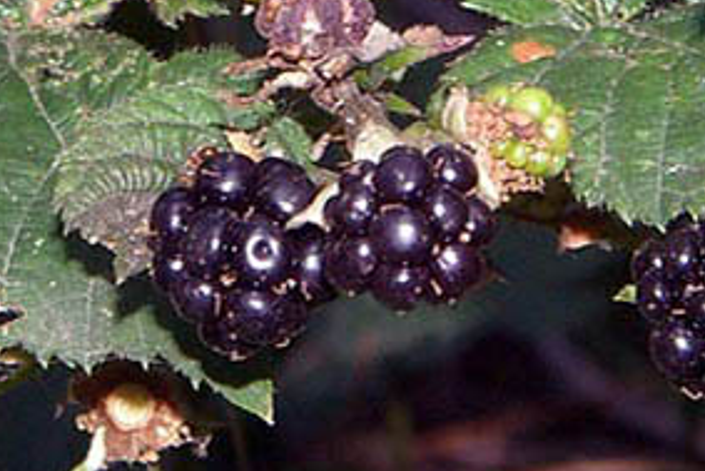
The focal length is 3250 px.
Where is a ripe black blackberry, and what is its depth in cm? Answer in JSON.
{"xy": [240, 252], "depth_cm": 28.3}
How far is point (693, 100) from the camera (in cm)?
30.8
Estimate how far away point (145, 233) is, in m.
0.293
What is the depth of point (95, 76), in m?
0.327
